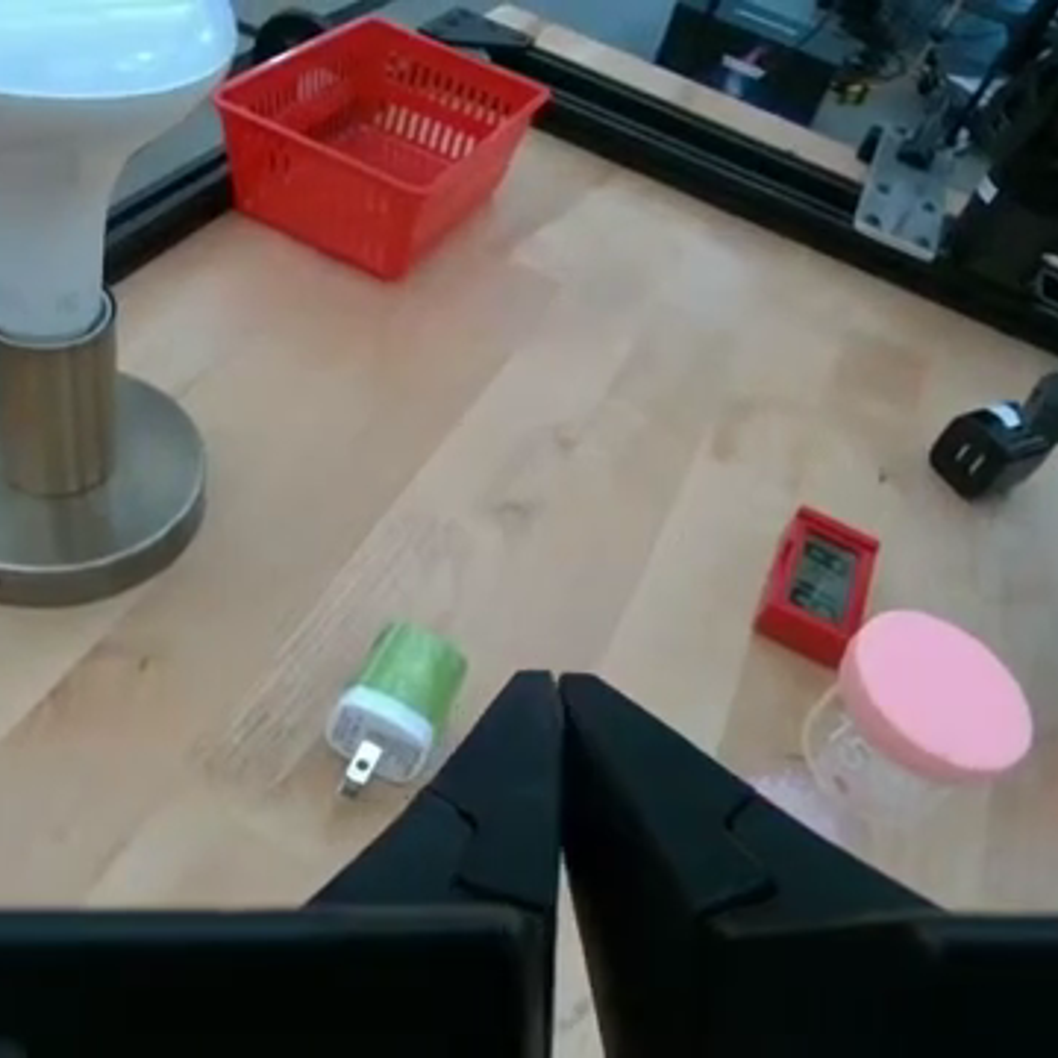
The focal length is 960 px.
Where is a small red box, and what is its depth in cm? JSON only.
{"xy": [812, 606], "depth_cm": 35.0}
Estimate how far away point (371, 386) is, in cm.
39.7
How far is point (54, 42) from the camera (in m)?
0.186
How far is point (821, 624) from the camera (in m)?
0.343
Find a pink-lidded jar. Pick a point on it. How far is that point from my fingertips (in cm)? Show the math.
Where the fingertips would meet: pixel (551, 706), depth ≈ 11.0 cm
Pink-lidded jar: pixel (915, 730), depth ≈ 20.9 cm
Ahead = object depth - fingertip depth = 20.9 - 11.0 = 9.9 cm
Right of the fingertips ≈ 9.0 cm
Down from the fingertips ≈ 2.3 cm
Total distance = √(ahead² + right² + down²) = √(9.9² + 9.0² + 2.3²) = 13.6 cm
